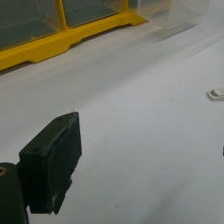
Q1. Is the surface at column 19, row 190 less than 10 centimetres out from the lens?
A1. yes

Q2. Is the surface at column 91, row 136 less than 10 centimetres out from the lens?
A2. no

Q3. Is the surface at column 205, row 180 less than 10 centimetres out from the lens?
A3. no

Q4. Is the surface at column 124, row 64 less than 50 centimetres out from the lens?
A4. yes

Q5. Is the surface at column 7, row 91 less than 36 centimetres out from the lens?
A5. yes

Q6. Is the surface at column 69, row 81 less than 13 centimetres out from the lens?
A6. no

